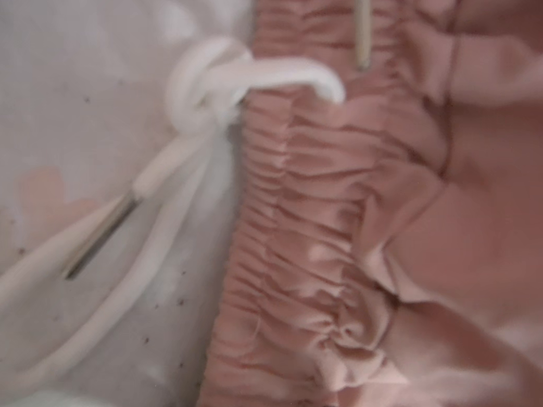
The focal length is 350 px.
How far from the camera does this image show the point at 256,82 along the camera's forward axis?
0.242 ft

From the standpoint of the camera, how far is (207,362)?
86 millimetres

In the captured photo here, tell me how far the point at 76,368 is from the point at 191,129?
0.058m

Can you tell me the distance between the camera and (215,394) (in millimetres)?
84

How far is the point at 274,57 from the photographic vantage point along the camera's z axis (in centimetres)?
7.6

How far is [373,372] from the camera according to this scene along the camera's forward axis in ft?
0.307

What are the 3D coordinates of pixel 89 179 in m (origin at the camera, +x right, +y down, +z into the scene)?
(-0.037, -0.004, 0.070)

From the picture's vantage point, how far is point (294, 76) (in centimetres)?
7.3

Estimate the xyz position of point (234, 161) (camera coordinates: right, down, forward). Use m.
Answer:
(-0.009, -0.009, 0.084)

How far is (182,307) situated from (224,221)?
2.3cm

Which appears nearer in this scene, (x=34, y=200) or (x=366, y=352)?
(x=34, y=200)

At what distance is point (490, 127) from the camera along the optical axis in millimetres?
76

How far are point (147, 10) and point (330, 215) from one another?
2.16 inches

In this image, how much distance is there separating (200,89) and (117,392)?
2.76 inches

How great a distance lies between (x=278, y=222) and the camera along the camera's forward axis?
85 millimetres
